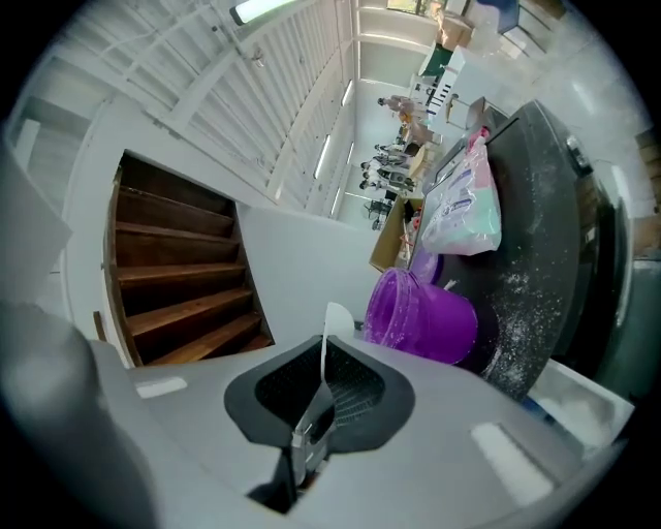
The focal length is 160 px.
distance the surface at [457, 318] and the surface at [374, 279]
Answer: 1.33m
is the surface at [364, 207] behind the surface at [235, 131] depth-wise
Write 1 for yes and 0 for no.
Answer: 1
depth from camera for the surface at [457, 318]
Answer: 0.19m
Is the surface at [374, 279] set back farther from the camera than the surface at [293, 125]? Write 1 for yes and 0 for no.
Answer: 0
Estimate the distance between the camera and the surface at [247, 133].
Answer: 1.43m
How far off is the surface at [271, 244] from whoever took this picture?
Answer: 1.57m
